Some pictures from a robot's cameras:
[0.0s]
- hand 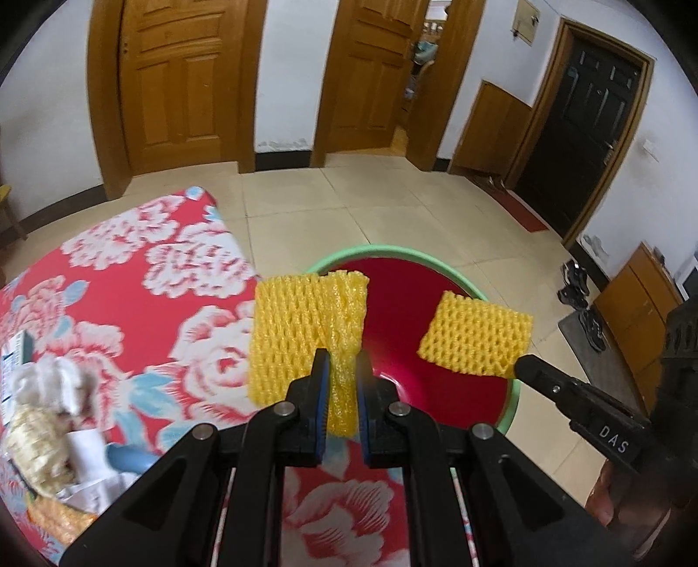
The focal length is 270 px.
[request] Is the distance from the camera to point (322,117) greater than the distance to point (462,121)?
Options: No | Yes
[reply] No
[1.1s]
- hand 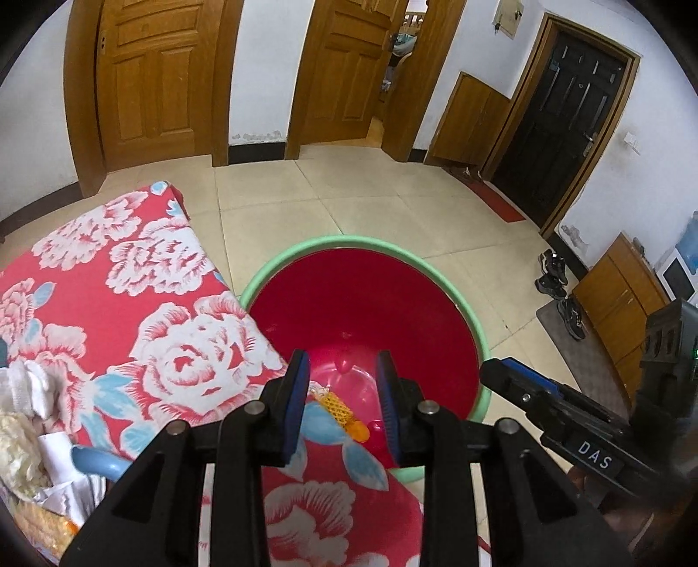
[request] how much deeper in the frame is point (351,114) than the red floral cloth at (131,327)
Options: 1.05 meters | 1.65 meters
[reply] 1.65 meters
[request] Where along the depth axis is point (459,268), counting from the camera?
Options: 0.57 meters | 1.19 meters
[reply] 1.19 meters
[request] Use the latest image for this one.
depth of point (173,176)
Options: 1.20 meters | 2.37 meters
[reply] 1.20 meters
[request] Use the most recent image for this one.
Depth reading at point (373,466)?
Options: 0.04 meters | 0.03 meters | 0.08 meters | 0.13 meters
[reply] 0.13 meters
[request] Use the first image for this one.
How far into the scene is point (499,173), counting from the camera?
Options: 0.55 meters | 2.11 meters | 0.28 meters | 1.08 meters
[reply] 2.11 meters
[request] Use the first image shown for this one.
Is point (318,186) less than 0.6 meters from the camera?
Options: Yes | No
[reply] No
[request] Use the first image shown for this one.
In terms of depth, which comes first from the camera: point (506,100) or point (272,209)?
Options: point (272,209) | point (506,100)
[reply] point (272,209)
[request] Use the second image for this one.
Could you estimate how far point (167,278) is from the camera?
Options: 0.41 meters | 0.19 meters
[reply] 0.19 meters
